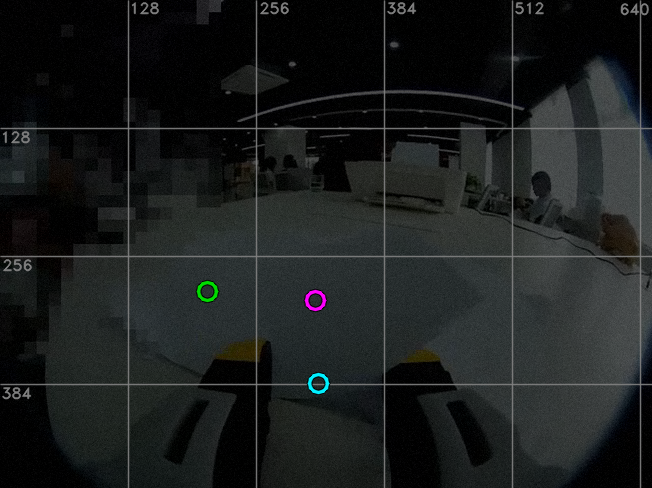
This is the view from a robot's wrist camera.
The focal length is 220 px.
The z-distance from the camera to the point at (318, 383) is 97 mm.
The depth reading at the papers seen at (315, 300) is 175 mm.
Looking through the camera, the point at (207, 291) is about 176 mm away.
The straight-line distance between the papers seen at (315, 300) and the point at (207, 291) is 103 mm.
